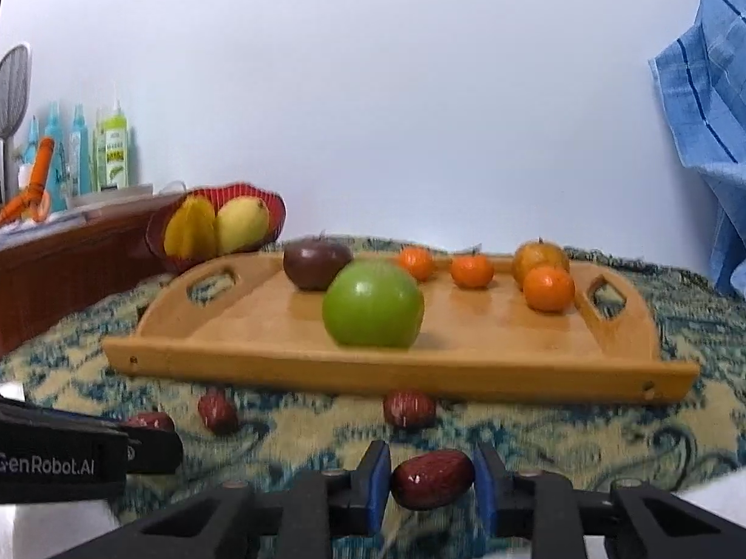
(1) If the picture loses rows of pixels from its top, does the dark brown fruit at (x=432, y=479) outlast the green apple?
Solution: yes
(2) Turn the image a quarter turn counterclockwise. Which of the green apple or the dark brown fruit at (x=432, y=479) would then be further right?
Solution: the dark brown fruit
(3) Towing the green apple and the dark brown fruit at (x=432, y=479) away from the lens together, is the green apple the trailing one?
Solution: no
